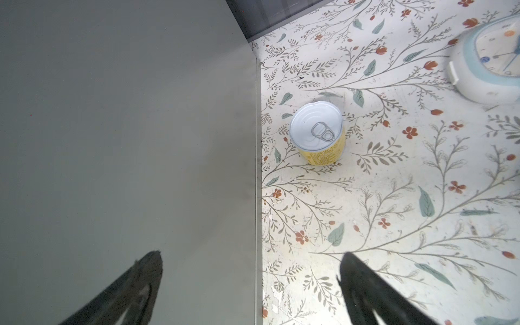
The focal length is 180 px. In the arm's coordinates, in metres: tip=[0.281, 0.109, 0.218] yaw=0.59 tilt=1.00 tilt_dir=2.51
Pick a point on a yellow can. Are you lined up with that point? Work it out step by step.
Yellow can: pixel (317, 132)
Going straight down, the gripper lands at: (316, 254)
Gap right in the picture ≈ 0.035 m
Gap up in the picture ≈ 0.146 m
Picture right, in the arm's axes = (cos(yaw), sin(yaw)) = (cos(0.59), sin(0.59)) = (0.831, 0.556)
Picture up, in the arm's axes = (-sin(yaw), cos(yaw)) = (-0.556, 0.831)
Move = gap right × picture right + gap up × picture up = 0.035 × (0.831, 0.556) + 0.146 × (-0.556, 0.831) = (-0.052, 0.141) m
Goal = tip + move = (0.281, 0.109) + (-0.052, 0.141) = (0.229, 0.250) m
Length of the move = √((-0.052)² + 0.141²) = 0.150 m
Lined up (within 0.02 m)? 0.150 ≥ 0.02, so no
